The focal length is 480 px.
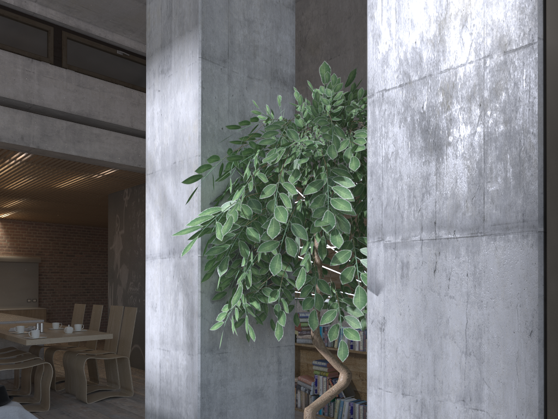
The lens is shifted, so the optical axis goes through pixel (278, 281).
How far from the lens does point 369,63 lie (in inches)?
47.0

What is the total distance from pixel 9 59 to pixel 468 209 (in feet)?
22.1

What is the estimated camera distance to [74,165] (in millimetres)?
7131

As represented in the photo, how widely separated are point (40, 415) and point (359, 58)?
5.44 meters

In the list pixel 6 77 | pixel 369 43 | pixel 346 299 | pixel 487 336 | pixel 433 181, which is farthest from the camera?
pixel 6 77

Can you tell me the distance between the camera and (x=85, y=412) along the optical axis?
5599 millimetres

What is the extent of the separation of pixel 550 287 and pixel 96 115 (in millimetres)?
6986

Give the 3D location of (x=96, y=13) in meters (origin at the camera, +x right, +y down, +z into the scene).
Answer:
(-2.45, -3.59, 6.40)

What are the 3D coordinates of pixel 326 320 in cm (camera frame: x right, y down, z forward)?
(14, 11, 138)

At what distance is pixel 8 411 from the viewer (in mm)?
4032

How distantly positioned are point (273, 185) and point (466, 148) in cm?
53

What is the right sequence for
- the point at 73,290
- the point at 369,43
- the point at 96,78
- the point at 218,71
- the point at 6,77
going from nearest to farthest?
1. the point at 369,43
2. the point at 218,71
3. the point at 6,77
4. the point at 96,78
5. the point at 73,290

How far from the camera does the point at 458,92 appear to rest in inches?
40.4

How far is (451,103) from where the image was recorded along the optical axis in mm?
1037

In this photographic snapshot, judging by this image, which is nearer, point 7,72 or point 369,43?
point 369,43

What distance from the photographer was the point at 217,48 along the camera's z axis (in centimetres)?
180

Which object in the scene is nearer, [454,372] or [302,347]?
[454,372]

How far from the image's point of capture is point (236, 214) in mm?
1419

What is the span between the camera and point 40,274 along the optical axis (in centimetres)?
1359

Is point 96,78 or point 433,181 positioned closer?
point 433,181

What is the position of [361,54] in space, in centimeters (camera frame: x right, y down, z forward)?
(93, -256, 541)

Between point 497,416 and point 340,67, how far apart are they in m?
5.43

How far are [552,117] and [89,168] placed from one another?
24.2 ft
